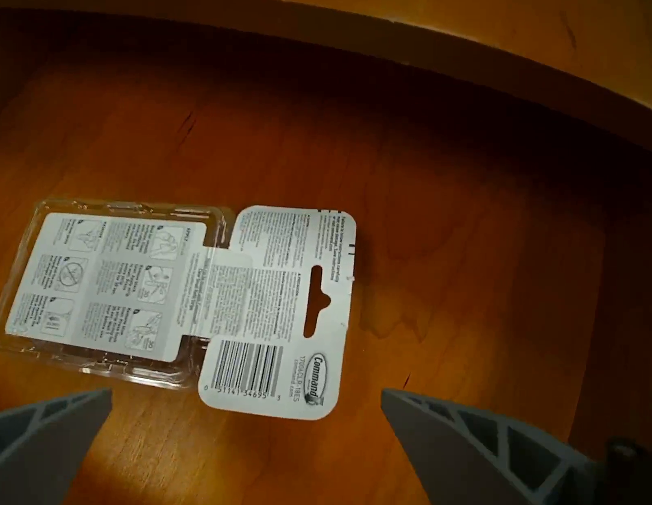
nearer to lens (the surface at (99, 410) / the blister pack at (177, 305)): The surface at (99, 410)
the surface at (498, 127) camera distance: 0.250 m
the surface at (623, 249) camera depth: 0.198 m
spatial distance the surface at (498, 127) to the blister pack at (177, 305): 0.212 m
the surface at (265, 313) camera depth: 0.166 m
